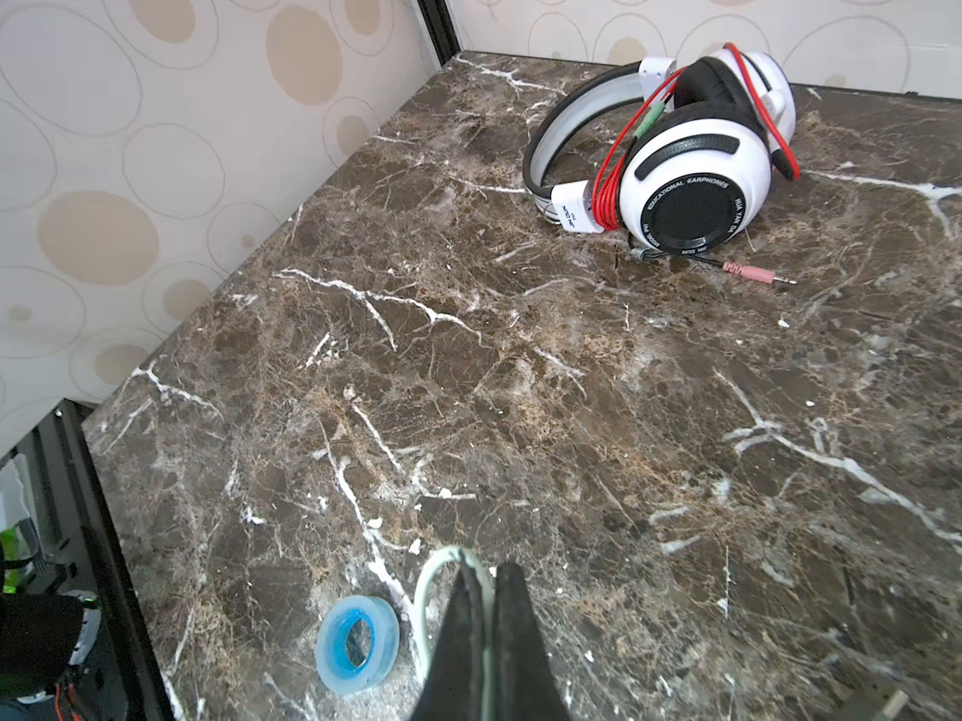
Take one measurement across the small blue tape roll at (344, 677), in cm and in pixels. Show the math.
Physical span ≈ 5.3 cm
Opposite edges: (316, 641), (396, 650)
Span in the image = √((396 − 316)² + (650 − 641)²) = 81 px
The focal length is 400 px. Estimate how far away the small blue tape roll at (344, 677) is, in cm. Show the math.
Distance = focal length × physical span ÷ span in the image = 400 × 5.3 ÷ 81 = 26.2 cm
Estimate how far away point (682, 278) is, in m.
0.323
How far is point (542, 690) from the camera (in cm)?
6.0
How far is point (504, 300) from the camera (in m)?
0.369
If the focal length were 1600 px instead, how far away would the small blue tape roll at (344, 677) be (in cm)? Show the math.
Distance = focal length × physical span ÷ span in the image = 1600 × 5.3 ÷ 81 = 104.7 cm
